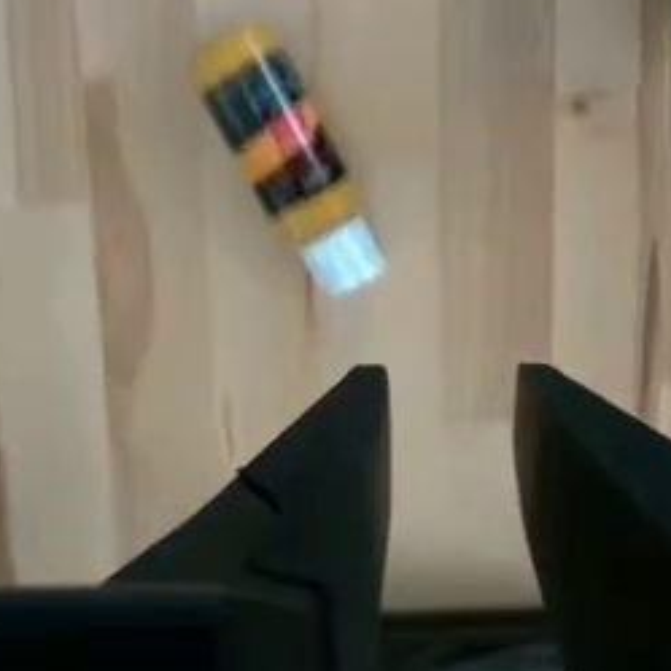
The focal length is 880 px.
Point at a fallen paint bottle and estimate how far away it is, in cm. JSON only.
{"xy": [289, 157], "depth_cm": 30.3}
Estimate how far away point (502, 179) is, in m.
0.337
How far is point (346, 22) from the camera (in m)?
0.327
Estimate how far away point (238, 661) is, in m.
0.034
